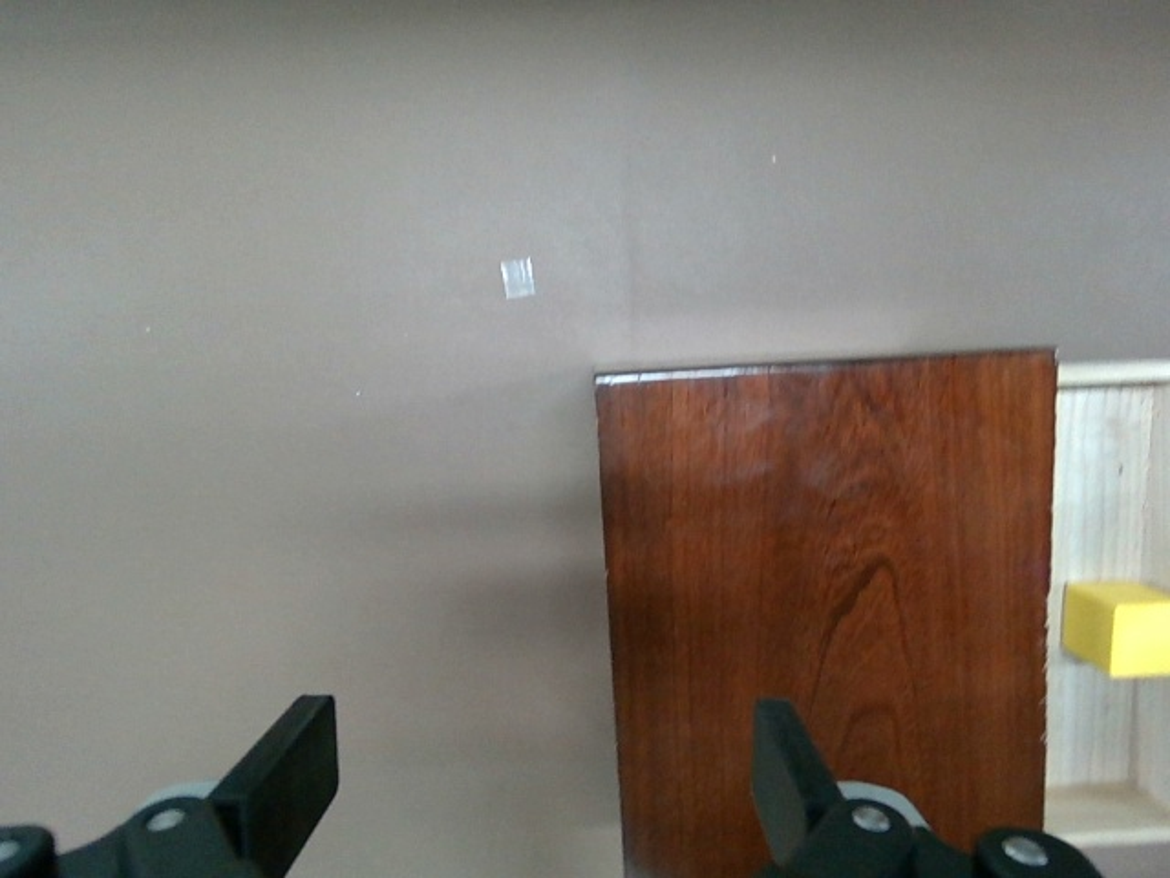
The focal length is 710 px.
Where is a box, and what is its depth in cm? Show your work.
Pixel: (823, 606)
Edges: (611, 630), (1045, 602)
Size in pixels = sqrt((1045 - 611)**2 + (630 - 602)**2) = 435 px
True size ~ 25.1 cm
Depth = focal length * true size / size in pixels = 710 * 25.1 / 435 = 41.0 cm
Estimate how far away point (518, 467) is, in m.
0.604
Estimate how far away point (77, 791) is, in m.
0.643
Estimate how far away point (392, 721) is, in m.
0.635
